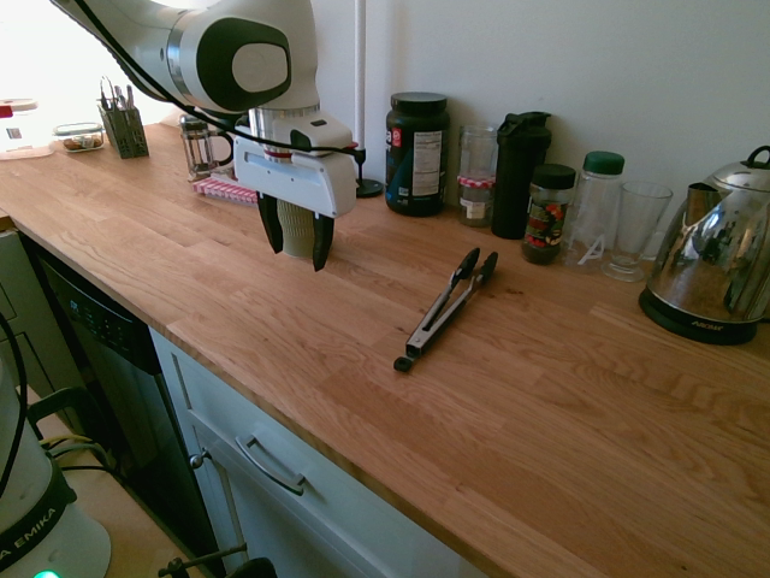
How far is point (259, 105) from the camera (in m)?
0.500
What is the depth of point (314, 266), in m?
0.667
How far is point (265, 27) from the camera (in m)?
0.471
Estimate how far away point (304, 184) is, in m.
0.598
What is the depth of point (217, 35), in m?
0.439
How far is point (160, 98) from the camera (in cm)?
53.1
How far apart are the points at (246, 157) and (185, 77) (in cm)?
18.9
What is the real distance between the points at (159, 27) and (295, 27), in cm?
13.6
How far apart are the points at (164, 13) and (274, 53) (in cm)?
12.0
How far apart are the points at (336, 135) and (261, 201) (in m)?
0.180
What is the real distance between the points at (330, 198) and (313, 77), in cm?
14.1
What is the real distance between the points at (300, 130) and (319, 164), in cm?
4.3
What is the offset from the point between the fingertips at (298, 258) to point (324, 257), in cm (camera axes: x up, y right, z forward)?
0.0, 4.2, -3.3
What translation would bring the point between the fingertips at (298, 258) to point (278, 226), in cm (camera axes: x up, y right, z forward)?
4.7, -3.1, 0.1
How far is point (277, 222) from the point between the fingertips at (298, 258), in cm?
6.2
